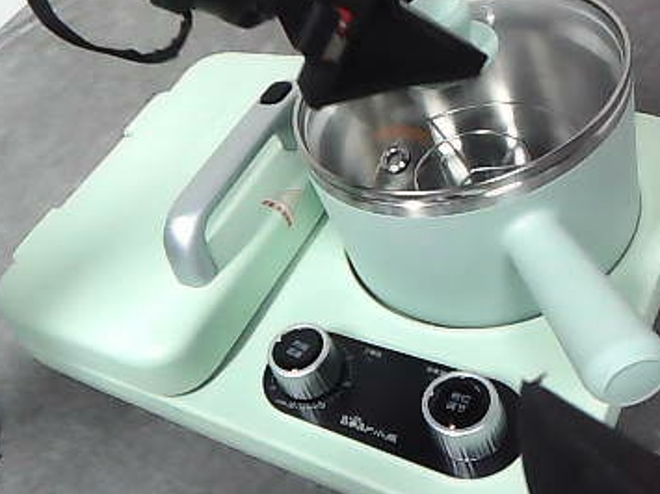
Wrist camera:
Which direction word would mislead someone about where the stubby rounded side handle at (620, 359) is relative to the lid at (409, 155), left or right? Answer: Left.
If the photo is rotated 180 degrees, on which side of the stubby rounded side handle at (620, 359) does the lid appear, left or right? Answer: Right.
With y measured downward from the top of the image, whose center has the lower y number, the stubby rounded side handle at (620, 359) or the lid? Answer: The lid.
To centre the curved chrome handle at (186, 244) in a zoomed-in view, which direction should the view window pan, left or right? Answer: Left.
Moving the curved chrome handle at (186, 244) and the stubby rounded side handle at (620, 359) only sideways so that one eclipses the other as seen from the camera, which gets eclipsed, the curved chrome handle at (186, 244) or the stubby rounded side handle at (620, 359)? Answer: The curved chrome handle.
